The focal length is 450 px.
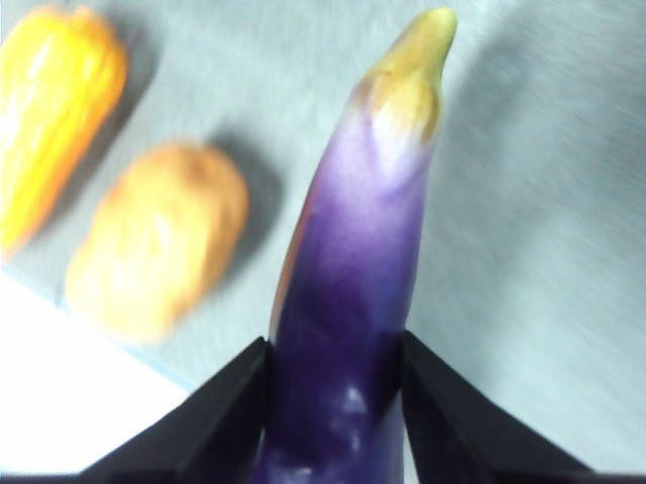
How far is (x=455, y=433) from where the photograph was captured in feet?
0.25

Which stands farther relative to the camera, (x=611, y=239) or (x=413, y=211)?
(x=611, y=239)

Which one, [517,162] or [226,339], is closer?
[517,162]

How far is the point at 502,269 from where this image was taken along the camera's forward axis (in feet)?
0.69

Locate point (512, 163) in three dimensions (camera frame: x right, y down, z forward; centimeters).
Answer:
(8.0, -3.4, 20.2)

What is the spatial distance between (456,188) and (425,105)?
108 mm

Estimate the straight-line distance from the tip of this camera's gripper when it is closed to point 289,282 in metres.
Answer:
0.03

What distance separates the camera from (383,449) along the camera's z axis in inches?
3.89

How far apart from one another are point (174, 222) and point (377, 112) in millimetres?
108

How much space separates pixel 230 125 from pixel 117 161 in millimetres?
64

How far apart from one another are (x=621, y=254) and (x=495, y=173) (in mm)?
64

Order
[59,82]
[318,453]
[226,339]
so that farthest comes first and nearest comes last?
[226,339] → [59,82] → [318,453]

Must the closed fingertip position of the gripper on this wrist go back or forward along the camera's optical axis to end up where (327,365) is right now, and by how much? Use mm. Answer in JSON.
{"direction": "back", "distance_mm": 26}

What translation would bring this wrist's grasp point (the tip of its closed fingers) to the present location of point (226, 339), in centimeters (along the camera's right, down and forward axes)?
(-5.5, 2.2, 11.4)

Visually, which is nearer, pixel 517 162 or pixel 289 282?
pixel 289 282

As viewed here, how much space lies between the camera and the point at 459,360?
21.8cm

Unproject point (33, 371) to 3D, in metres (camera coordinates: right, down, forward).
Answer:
(-0.168, 0.074, 0.258)

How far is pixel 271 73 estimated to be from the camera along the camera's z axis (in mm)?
216

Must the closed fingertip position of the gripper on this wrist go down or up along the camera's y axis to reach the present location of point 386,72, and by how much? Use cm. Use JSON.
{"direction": "up", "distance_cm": 7.0}

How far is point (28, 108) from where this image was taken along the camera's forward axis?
195mm

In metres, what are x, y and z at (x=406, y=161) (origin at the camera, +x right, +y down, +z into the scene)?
(0.017, -0.018, 0.103)

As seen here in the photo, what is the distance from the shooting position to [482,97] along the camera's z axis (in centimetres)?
20.1

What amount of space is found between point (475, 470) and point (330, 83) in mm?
181

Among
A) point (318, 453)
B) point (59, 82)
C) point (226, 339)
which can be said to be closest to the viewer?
point (318, 453)

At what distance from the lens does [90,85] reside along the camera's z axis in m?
0.20

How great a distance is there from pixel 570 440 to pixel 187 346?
0.19m

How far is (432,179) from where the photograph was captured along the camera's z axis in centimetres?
20.9
